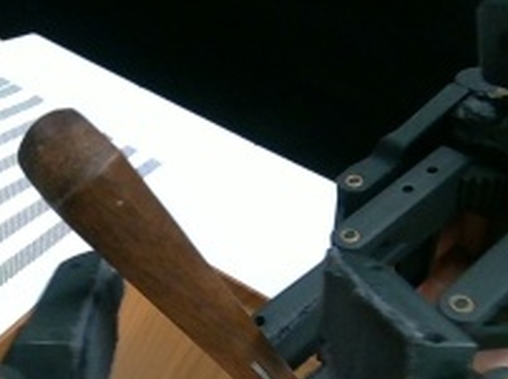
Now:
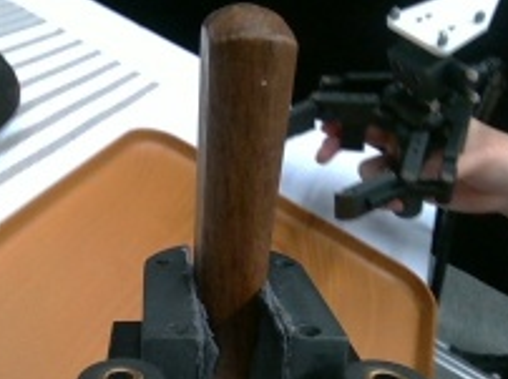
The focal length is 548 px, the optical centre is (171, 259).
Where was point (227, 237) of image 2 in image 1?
moved
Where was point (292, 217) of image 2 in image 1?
hidden
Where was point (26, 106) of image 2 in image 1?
out of view
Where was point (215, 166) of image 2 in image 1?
moved
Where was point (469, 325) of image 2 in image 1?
out of view
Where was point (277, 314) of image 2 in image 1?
on the gripper
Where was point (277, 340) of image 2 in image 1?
on the gripper
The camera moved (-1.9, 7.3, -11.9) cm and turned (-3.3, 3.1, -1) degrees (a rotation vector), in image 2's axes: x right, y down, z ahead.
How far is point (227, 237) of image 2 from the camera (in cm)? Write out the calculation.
In image 1: it moved, so can't triangulate
Depth by eye ≈ 8.7 cm
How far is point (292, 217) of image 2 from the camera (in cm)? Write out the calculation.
In image 1: hidden, so can't triangulate
Depth by eye ≈ 43.3 cm
